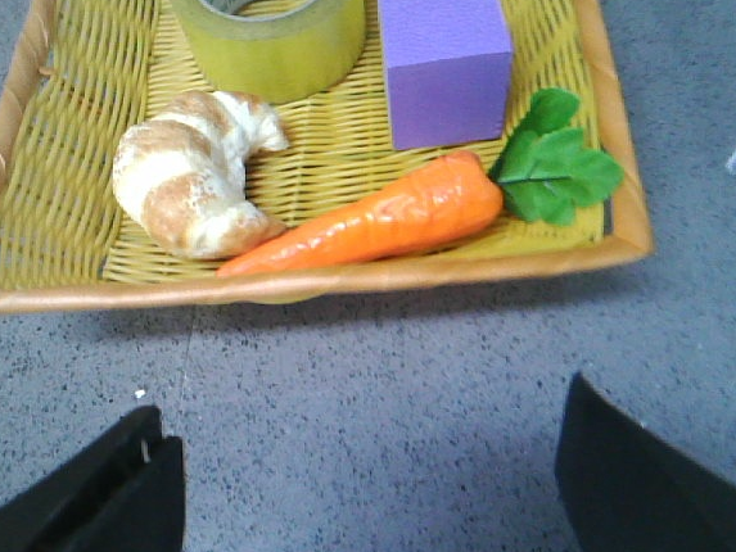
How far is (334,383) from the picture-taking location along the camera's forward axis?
1.022ft

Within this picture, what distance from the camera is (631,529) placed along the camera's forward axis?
0.295 ft

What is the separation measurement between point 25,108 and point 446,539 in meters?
0.290

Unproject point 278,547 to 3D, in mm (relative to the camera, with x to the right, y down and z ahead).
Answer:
(-40, 120, 281)

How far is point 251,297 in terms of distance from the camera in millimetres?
250

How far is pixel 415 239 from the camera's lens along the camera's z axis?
298mm

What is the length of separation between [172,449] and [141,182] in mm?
212

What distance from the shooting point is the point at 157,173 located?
294 millimetres

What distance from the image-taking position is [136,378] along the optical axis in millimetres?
317

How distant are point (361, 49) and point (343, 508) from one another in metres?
0.264

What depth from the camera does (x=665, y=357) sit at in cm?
31.0

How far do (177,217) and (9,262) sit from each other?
0.074 m

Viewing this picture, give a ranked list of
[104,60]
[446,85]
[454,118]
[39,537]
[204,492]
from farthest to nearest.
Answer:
[104,60], [454,118], [446,85], [204,492], [39,537]

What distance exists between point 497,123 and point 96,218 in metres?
0.217

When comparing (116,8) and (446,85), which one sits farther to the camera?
(116,8)

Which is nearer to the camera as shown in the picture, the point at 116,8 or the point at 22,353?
the point at 22,353

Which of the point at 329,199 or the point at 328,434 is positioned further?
the point at 329,199

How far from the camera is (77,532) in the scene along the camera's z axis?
79mm

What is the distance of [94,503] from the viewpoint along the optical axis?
0.084m

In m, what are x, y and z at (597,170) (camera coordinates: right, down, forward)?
(0.100, -0.046, 0.278)

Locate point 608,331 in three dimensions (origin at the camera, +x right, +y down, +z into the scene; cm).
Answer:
(11.8, 2.8, 31.7)

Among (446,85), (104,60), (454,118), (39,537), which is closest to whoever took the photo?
(39,537)

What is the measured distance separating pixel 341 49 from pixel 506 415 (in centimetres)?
22.2
